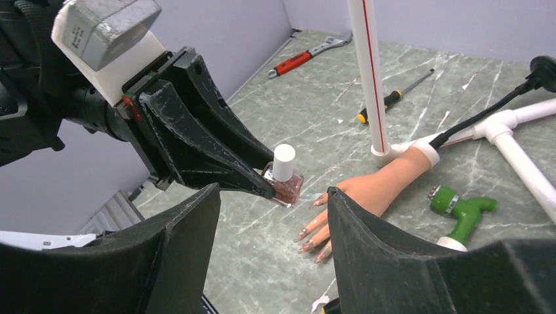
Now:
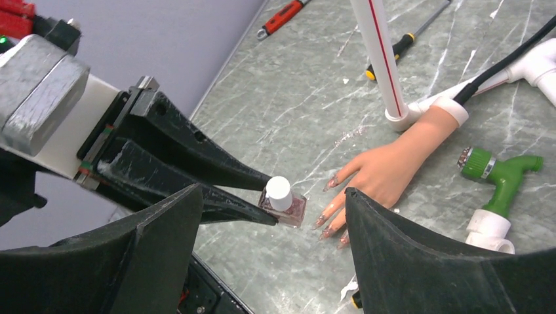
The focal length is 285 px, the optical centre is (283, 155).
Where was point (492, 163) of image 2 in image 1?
[455, 199]
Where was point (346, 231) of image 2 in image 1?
[325, 246]
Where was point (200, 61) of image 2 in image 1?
hidden
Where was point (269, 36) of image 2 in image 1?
[278, 76]
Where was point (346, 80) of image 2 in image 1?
[340, 121]
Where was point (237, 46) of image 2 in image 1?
[248, 80]
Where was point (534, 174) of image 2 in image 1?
[490, 214]
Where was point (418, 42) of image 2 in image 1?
[404, 98]
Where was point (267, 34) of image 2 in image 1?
[277, 75]
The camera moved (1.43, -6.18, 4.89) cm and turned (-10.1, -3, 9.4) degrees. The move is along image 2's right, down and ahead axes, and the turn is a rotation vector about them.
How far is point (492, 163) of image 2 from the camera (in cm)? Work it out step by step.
Same point in image 1: (455, 199)
Lens distortion: small
Without the rotation = (455, 199) rotated by (10.1, 3, -9.4) degrees = (476, 119)
Parallax in y = 119 - 163 = -44 px
Pixels from centre = 119 - 155 = -36 px
Depth = (focal length × move down - pixels from centre × move ahead) / parallax = (285 × (-6.18) - (-36) × 4.89) / (-44) = (-1761.3 - (-176.04)) / (-44) = -1585.26 / (-44) = 36.0 cm
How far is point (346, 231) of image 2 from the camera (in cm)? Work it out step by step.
Same point in image 1: (325, 246)
Lens distortion: small
Without the rotation = (325, 246) rotated by (10.1, 3, -9.4) degrees = (348, 185)
Parallax in y = 185 - 231 = -46 px
Pixels from centre = 185 - 155 = 30 px
Depth = (focal length × move down - pixels from centre × move ahead) / parallax = (285 × (-6.18) - 30 × 4.89) / (-46) = (-1761.3 - 146.7) / (-46) = -1908 / (-46) = 41.5 cm
